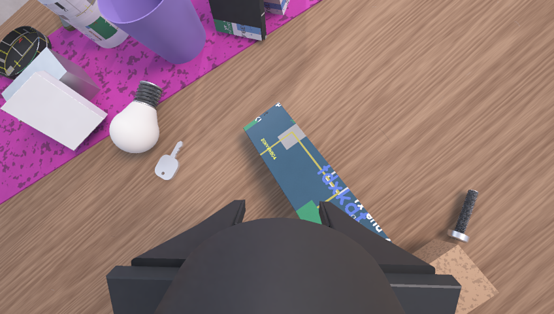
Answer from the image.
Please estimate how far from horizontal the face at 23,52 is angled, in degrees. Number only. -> 0
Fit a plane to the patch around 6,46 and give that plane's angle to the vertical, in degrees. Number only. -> 1
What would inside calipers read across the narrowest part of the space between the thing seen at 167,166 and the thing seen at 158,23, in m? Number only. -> 0.102
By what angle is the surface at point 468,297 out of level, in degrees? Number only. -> 0
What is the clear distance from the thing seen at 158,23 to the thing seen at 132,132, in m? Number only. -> 0.038
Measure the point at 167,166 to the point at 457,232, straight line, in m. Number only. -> 0.290
